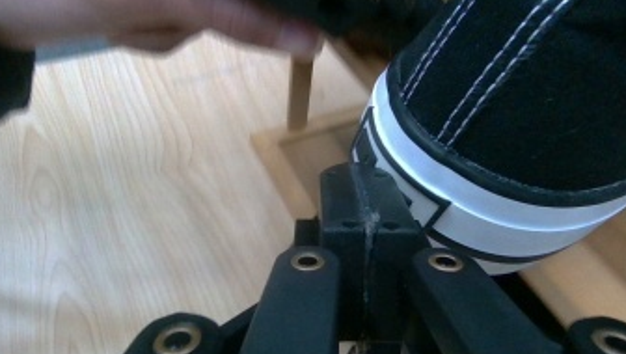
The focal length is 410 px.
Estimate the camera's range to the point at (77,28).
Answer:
13.2 cm
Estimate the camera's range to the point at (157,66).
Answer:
45.3 cm
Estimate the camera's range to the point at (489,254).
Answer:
12.5 cm
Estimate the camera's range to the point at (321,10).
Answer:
11.9 cm
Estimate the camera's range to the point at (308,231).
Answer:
10.1 cm
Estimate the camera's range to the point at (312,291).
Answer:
6.6 cm
